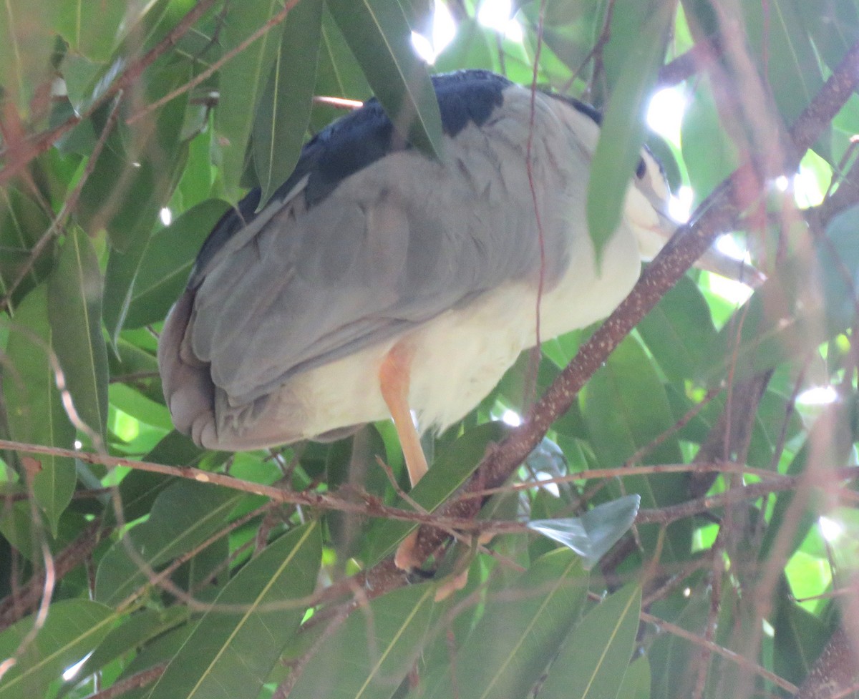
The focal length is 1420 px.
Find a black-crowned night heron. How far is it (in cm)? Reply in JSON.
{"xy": [399, 272], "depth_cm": 98.2}
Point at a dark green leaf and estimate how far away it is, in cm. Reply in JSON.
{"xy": [81, 330], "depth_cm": 95.3}
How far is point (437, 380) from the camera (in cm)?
106.7
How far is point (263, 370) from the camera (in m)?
0.955
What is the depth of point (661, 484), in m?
1.043
